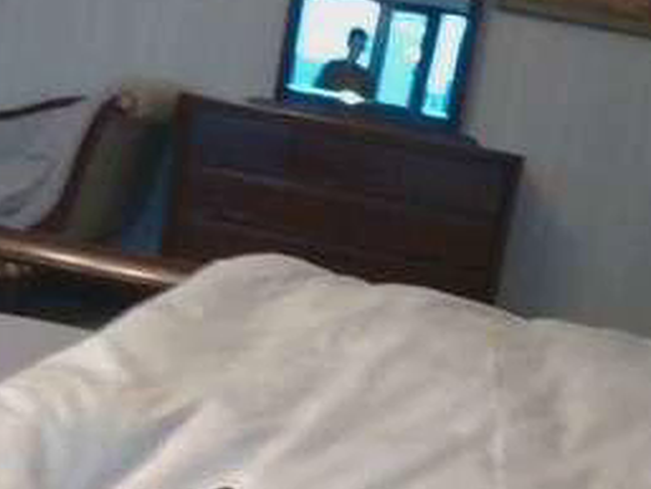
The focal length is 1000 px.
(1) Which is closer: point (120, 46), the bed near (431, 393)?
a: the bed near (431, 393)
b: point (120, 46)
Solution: a: the bed near (431, 393)
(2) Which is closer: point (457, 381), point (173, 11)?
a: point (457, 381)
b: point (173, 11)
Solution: a: point (457, 381)
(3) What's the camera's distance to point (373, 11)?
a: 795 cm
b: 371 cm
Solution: b: 371 cm
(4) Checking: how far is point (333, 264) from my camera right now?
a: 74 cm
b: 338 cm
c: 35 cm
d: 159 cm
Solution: b: 338 cm
